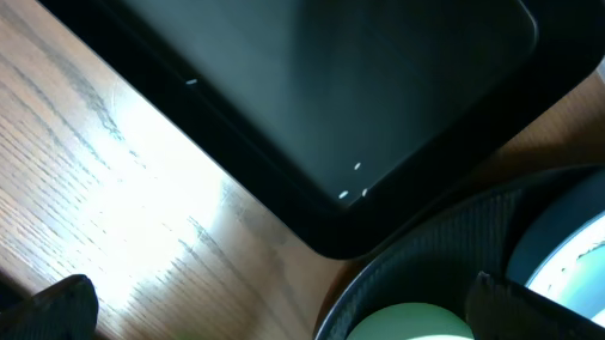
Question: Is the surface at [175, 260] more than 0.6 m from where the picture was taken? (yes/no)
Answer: no

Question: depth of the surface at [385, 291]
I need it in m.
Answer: 0.279 m

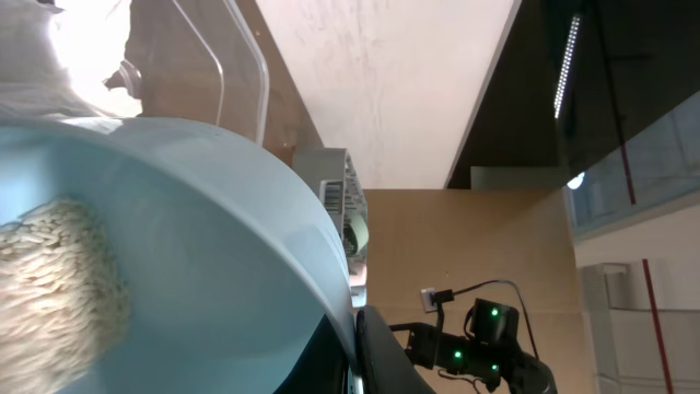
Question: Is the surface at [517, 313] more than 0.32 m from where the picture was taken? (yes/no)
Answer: yes

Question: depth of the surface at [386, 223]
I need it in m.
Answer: 1.248 m

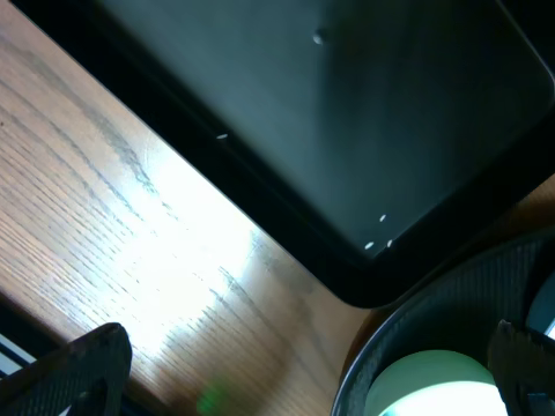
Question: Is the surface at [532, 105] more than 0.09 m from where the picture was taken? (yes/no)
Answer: yes

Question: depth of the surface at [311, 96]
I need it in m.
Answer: 0.224 m

